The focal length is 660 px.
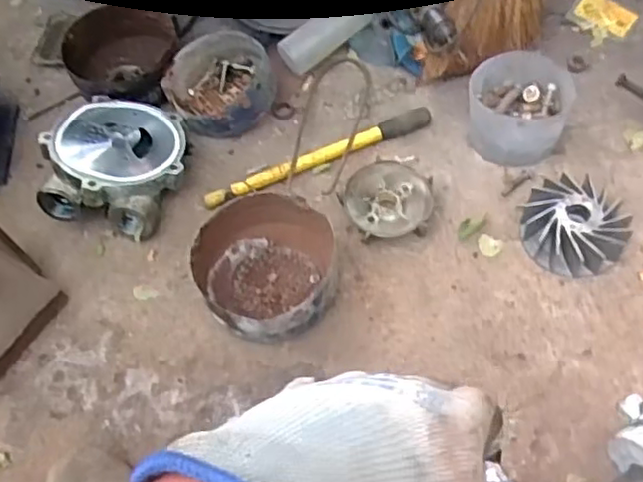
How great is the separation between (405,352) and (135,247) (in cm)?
42.2

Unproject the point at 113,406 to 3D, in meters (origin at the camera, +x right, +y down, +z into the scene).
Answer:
(-0.269, 0.214, 0.852)

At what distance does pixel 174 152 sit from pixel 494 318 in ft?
1.710

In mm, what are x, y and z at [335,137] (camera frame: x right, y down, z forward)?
(22, -165, 1056)

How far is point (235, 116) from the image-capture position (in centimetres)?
103.5

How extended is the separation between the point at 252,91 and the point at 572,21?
58.7 cm

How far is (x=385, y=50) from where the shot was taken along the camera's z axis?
1.127 metres

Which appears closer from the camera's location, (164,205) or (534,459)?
(534,459)

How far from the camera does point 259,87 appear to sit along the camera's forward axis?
100.7 centimetres

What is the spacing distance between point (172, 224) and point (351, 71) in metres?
0.411

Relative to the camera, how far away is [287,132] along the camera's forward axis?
107.9 centimetres

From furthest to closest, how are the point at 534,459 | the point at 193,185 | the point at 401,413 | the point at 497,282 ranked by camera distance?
the point at 193,185
the point at 497,282
the point at 534,459
the point at 401,413

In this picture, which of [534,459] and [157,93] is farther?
[157,93]

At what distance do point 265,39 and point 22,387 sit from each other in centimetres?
68.3

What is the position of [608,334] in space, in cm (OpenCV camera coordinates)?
(37.1, 12.0, 85.6)

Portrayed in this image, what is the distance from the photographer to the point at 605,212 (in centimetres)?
89.5

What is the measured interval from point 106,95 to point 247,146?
0.237 meters

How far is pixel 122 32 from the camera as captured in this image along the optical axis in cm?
115.9

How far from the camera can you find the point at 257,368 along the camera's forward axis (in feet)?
2.849

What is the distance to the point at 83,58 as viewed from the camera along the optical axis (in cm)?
112.9

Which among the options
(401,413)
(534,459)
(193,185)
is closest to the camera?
(401,413)

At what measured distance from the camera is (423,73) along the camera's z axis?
3.590ft

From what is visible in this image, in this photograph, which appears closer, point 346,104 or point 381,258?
point 381,258
